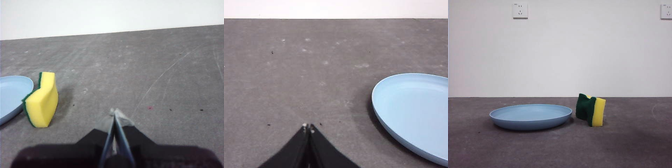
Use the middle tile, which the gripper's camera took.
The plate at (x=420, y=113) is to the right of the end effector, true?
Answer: yes
